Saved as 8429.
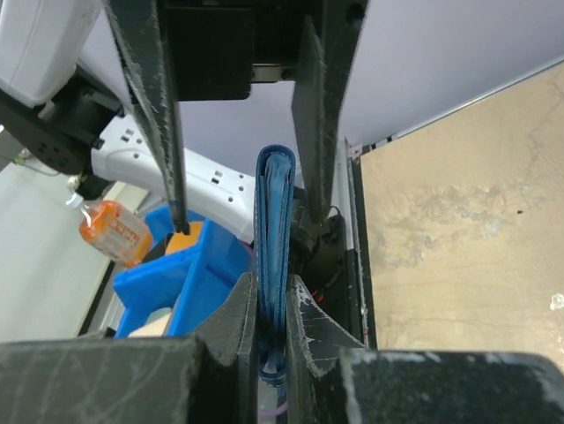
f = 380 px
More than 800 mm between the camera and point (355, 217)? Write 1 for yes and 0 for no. 0
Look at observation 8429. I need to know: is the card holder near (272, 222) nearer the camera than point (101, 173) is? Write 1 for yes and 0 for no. 1
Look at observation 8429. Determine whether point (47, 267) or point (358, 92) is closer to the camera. point (358, 92)
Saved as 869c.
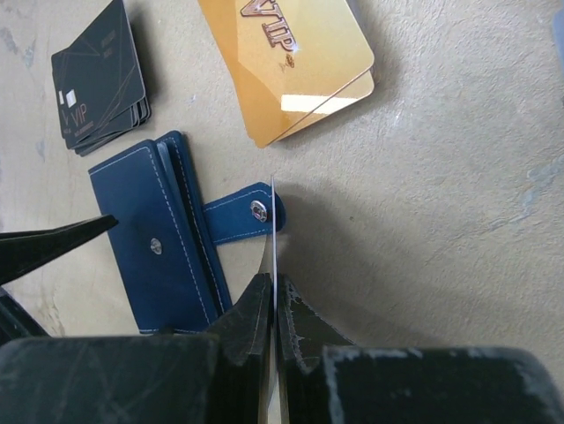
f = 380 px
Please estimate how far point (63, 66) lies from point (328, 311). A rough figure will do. 220 mm
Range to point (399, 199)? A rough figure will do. 135 mm
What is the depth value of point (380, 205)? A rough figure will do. 140 mm
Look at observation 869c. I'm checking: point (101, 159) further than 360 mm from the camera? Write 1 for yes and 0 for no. 0
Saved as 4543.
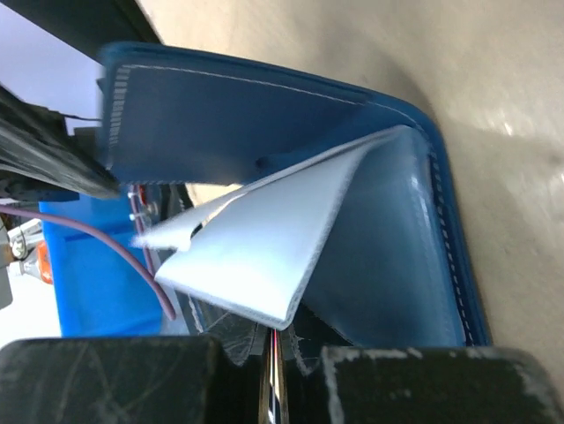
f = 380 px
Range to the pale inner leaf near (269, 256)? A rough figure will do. 99 mm
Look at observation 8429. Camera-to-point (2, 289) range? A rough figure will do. 2259 mm
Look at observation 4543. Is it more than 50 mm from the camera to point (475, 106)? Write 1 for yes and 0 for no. 1
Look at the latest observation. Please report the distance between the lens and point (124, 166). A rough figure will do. 120 mm
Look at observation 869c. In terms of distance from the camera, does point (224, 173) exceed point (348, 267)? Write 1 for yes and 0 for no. 1
